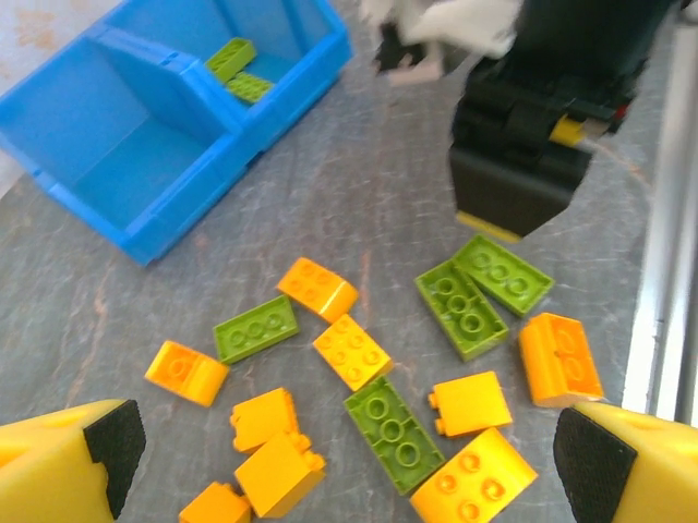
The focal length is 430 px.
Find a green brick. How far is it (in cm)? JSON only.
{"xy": [395, 418], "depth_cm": 26.9}
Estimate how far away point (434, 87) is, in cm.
43.0
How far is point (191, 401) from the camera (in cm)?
32.7
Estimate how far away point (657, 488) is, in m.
0.065
